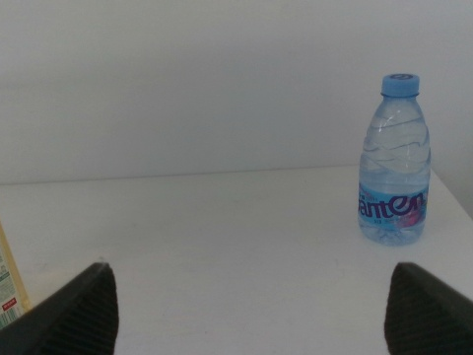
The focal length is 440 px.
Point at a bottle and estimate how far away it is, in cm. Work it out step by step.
Location: (396, 152)
Opposite edges: (394, 74), (394, 245)
Span in pixels = 245 − 74 = 171 px
Physical span ≈ 16.6 cm
Depth = focal length × physical span / span in pixels = 440 × 16.6 / 171 = 42.7 cm
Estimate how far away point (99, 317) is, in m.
0.104
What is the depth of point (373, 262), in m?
0.425
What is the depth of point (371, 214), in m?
0.443
